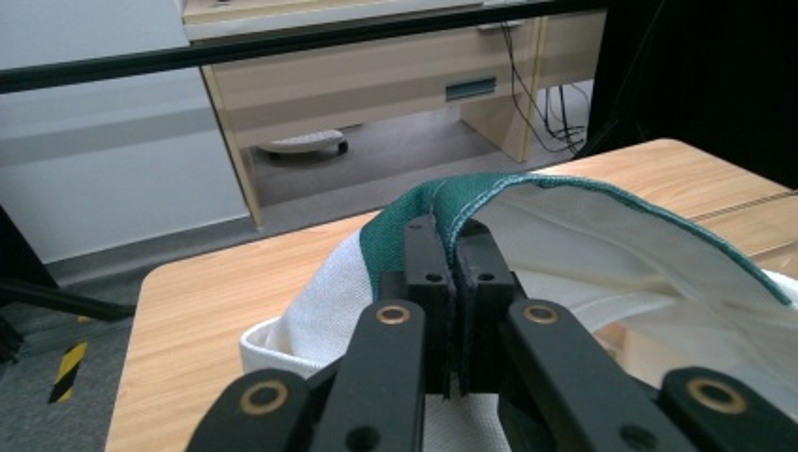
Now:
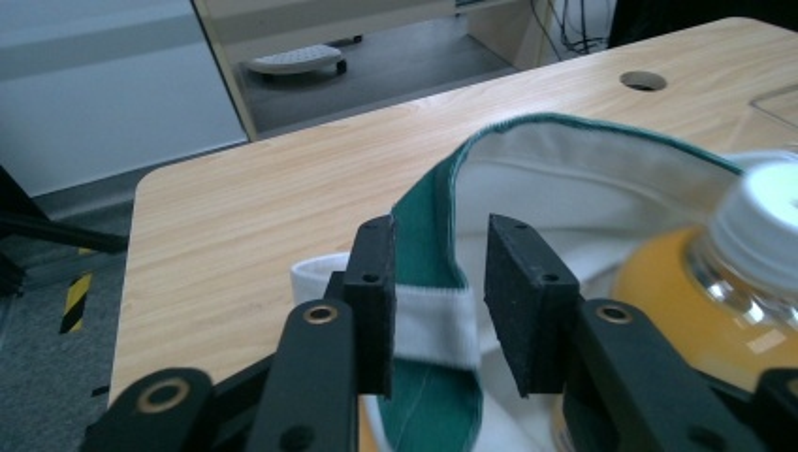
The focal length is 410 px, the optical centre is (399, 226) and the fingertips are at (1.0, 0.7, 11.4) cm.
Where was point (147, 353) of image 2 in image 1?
[135, 437]
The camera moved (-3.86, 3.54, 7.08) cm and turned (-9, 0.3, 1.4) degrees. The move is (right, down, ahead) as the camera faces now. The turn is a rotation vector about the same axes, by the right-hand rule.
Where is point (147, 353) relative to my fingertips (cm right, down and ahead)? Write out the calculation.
Same point in image 1: (135, 437)
Lens distortion: small, but the shift is too small to rely on once the turn is undone
Depth: about 26.5 cm
Right of the camera: about -16.5 cm
Down from the camera: about 8.3 cm
Offset = (right, down, depth) - fingertips = (-16.5, 8.3, 26.5) - (1.0, 0.7, 11.4) = (-17.5, 7.6, 15.1) cm
Would the fingertips close on that exact spot? no
